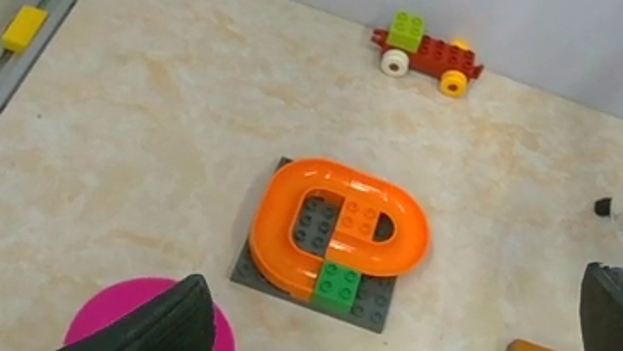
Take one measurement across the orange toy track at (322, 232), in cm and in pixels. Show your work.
Actual size ≈ 13.4 cm
Edges: (259, 209), (413, 267)
Size in the image = √((413 - 259)² + (267 - 209)²) = 165 px
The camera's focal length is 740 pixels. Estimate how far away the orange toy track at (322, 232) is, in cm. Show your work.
Distance = focal length · actual size / size in the image = 740 · 13.4 / 165 = 60.1 cm
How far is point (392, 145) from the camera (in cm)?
71.1
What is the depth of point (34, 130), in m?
0.600
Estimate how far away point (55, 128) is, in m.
0.606
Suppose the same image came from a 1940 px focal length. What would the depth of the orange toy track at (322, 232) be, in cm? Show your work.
Distance = focal length · actual size / size in the image = 1940 · 13.4 / 165 = 157.6 cm
